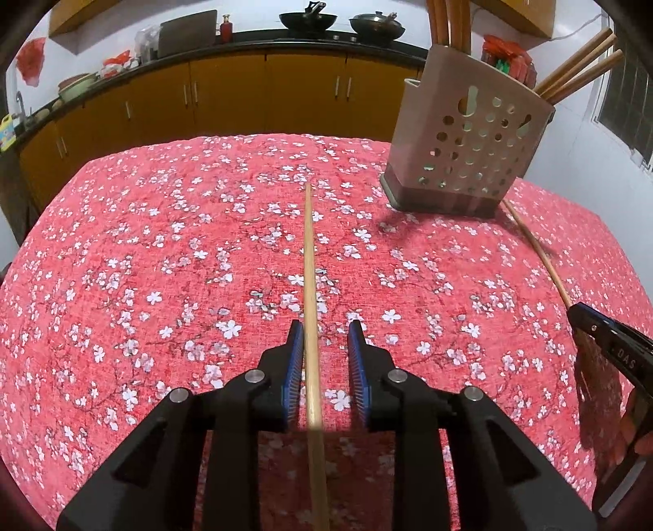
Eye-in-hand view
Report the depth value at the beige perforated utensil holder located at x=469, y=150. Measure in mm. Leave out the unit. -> 166
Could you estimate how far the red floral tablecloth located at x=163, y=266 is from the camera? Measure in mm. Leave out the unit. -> 148
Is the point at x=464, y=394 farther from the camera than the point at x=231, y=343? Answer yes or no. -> No
